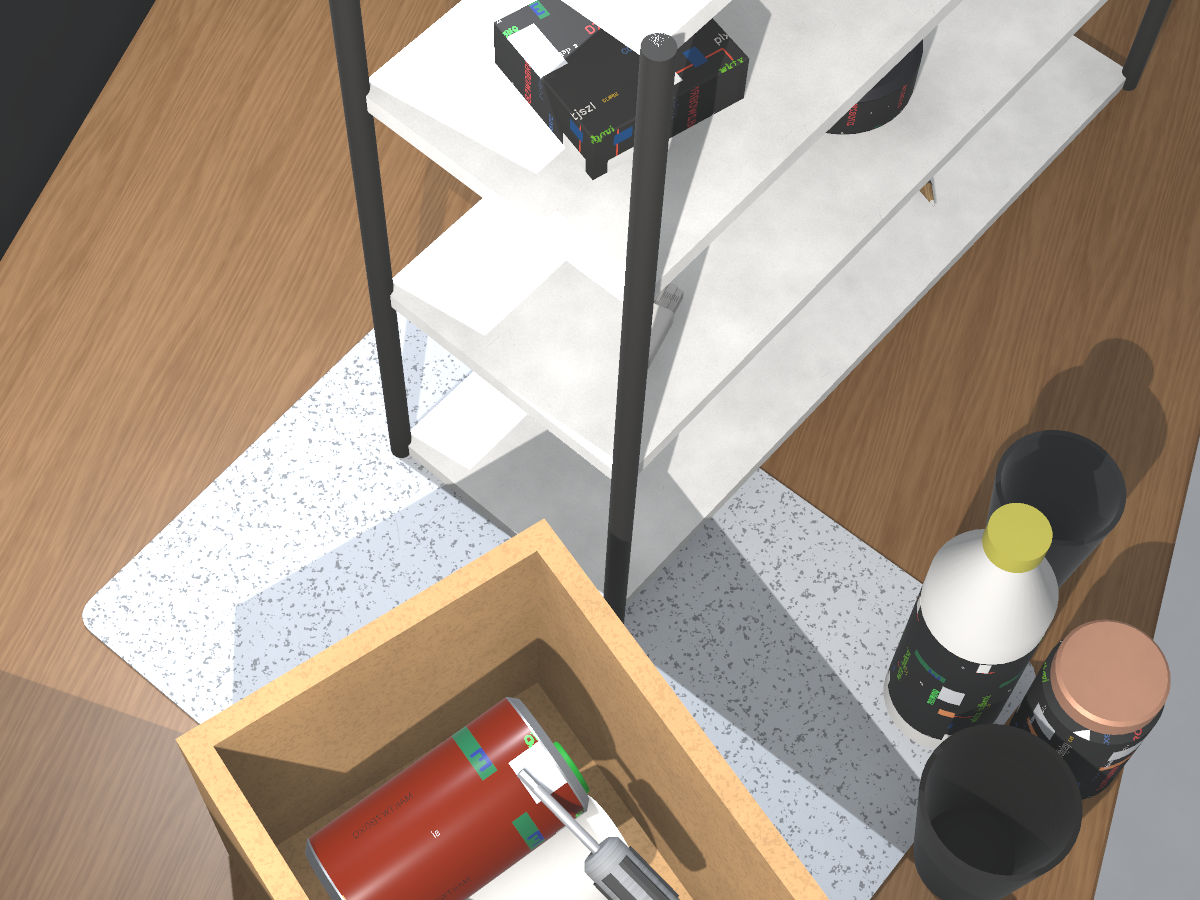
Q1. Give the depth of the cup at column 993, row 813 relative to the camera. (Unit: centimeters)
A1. 105.7 cm.

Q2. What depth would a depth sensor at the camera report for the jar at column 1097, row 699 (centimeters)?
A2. 98.0 cm.

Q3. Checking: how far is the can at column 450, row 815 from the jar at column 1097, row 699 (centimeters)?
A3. 32.6 cm.

